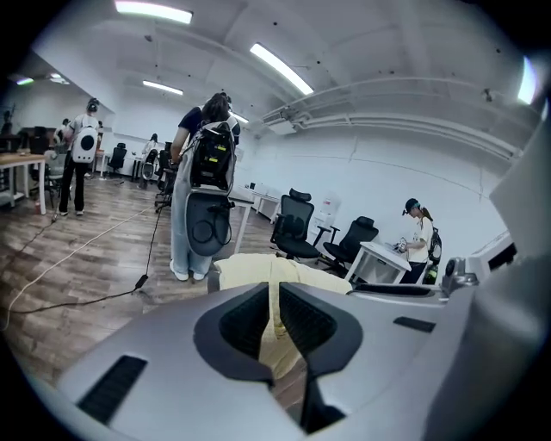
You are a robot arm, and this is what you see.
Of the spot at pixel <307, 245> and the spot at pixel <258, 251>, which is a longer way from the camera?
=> spot at pixel <258, 251>
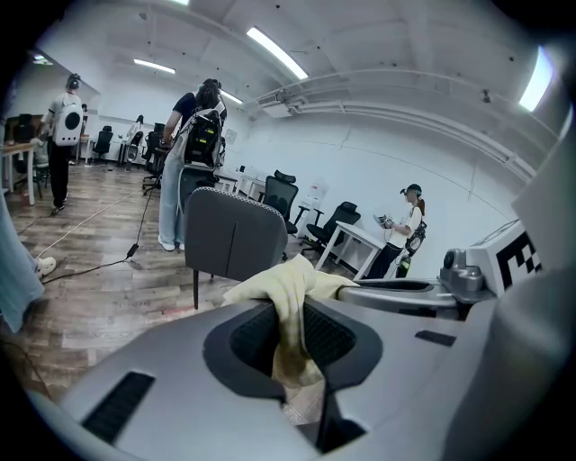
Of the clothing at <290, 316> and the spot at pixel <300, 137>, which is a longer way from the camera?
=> spot at pixel <300, 137>
